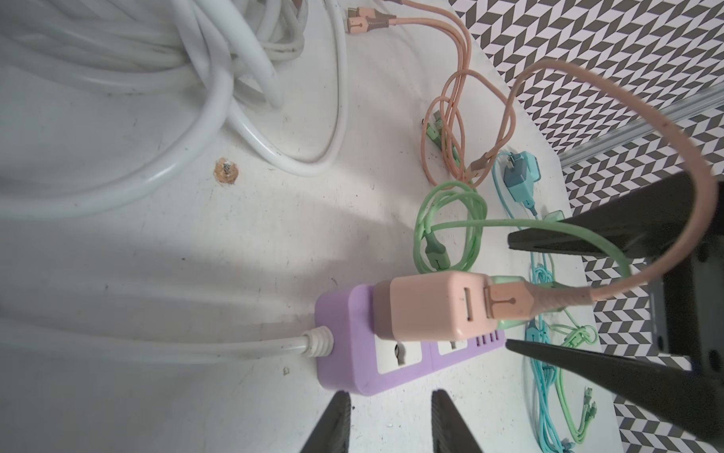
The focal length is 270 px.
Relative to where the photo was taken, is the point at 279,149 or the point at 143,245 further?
the point at 279,149

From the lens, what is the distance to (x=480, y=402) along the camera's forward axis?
216 millimetres

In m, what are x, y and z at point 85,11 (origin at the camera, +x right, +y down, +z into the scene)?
(-0.099, -0.071, 0.116)

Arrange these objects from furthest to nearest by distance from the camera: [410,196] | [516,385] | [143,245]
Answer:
[516,385], [410,196], [143,245]

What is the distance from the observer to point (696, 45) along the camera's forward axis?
473 mm

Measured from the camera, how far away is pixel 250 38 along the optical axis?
0.084 metres

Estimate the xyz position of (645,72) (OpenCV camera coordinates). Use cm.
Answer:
(57.8, -29.8, 52.4)

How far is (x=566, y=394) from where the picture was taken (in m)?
0.345

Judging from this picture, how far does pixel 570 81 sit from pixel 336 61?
1.930 feet

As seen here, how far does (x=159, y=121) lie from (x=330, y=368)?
127 mm

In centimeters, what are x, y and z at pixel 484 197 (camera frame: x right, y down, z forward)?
(16.0, -3.4, 33.6)

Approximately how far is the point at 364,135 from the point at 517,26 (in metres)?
0.446

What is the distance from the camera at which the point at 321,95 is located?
0.195 m

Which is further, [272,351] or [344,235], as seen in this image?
[344,235]

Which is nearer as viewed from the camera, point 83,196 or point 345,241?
point 83,196

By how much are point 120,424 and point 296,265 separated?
0.082m

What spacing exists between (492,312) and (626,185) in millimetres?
839

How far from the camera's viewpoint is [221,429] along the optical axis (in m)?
0.106

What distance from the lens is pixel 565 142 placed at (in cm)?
70.1

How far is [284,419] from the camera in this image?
121 millimetres

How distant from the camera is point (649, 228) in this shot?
104 millimetres

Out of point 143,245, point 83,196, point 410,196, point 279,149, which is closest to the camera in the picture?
point 83,196

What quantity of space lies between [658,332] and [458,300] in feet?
0.411
